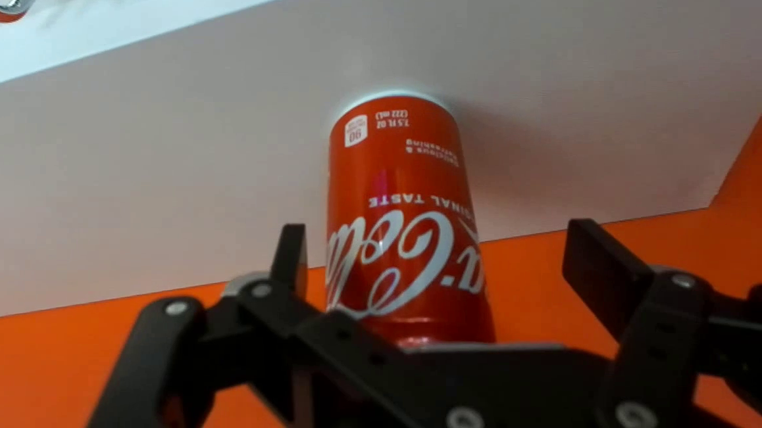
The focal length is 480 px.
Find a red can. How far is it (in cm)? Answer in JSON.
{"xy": [403, 258], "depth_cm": 14.8}
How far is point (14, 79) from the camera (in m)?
0.184
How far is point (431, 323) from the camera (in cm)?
13.7
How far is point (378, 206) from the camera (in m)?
0.160
